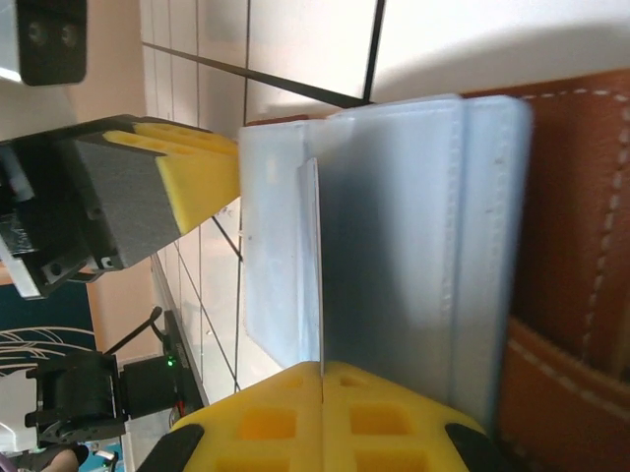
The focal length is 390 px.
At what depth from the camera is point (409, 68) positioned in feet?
0.302

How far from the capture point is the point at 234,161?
0.567 ft

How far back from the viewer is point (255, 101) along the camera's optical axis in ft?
0.592

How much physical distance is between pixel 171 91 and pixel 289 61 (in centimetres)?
25.5

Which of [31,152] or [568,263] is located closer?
[568,263]

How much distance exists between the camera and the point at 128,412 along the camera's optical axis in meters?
0.419

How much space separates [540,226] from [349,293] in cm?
4.9

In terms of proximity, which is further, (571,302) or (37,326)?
(37,326)

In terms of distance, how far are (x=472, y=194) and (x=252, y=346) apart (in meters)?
0.185

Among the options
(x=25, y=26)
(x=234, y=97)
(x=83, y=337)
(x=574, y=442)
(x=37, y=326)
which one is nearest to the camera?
(x=574, y=442)

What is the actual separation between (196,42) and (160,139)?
11.1 centimetres

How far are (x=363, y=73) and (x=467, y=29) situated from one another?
0.035 metres

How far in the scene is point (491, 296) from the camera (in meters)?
0.069

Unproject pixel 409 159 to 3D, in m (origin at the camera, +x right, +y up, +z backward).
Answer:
(0.019, 0.016, -0.079)

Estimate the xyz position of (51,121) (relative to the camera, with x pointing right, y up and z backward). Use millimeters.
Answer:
(-123, 56, -180)

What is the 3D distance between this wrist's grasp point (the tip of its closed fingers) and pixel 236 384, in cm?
19.8

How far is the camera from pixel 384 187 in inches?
3.38

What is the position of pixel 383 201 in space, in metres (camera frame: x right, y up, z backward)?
(0.015, 0.009, -0.087)

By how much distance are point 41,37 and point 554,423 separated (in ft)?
0.703

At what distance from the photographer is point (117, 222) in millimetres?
168

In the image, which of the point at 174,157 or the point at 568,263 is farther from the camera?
the point at 174,157

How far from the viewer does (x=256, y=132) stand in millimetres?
146

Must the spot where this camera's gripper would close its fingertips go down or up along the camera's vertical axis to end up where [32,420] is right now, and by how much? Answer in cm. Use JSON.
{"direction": "down", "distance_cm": 13.4}

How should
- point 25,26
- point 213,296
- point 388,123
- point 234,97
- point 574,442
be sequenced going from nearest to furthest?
point 574,442
point 388,123
point 25,26
point 234,97
point 213,296

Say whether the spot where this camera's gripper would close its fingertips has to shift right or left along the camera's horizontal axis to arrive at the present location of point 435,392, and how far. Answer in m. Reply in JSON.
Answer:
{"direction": "right", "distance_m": 0.023}

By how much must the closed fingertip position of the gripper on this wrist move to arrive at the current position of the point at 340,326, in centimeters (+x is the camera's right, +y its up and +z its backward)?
(0.5, 1.1, -1.2)

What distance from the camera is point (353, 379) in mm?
81
